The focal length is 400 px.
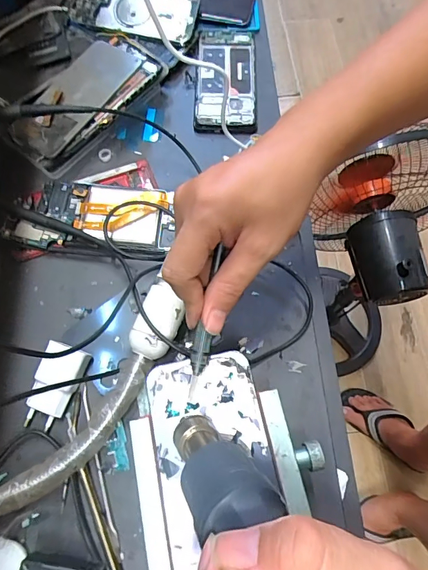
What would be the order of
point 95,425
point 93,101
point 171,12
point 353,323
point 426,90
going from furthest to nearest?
point 353,323, point 171,12, point 93,101, point 95,425, point 426,90

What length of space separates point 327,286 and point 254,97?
80.2cm

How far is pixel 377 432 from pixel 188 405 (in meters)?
0.911

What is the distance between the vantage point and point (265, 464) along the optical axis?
0.891 feet

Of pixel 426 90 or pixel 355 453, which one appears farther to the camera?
pixel 355 453

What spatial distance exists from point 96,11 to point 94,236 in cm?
33.0

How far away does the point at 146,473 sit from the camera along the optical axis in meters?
0.271

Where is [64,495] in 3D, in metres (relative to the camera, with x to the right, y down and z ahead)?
(-0.119, 0.168, 0.322)

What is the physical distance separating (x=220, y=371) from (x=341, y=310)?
33.39 inches

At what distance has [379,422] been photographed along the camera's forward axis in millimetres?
1028

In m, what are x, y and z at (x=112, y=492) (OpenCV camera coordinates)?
(-0.082, 0.168, 0.325)

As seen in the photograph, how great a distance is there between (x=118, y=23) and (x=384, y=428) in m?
1.021

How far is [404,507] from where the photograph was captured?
0.875 metres

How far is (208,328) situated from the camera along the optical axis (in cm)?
27.9

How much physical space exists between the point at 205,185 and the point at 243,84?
0.973 feet

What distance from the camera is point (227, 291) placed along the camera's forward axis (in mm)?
271

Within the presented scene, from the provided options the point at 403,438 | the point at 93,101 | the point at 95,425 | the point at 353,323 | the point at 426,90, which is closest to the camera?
the point at 426,90

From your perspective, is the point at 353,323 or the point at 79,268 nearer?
the point at 79,268

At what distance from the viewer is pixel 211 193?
0.799 ft

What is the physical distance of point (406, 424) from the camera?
1.010 m

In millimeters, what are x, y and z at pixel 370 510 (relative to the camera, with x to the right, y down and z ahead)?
(363, 524, 946)

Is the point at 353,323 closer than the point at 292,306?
No

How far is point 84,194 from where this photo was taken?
0.412 m
